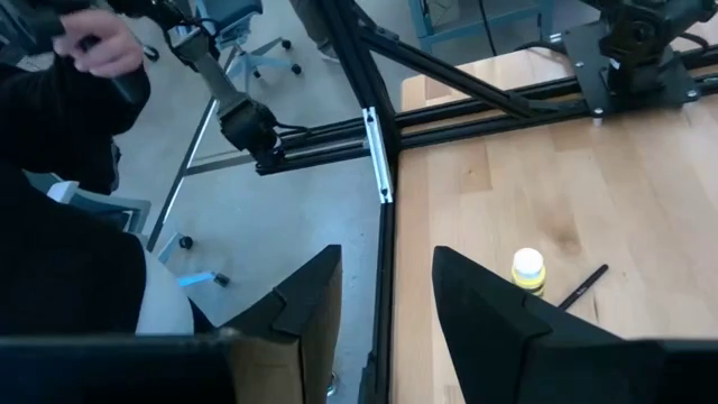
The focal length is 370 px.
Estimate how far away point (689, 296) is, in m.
0.379
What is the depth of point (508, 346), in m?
0.064
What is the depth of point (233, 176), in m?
2.137
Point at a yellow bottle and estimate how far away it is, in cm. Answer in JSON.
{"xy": [527, 269], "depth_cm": 35.9}
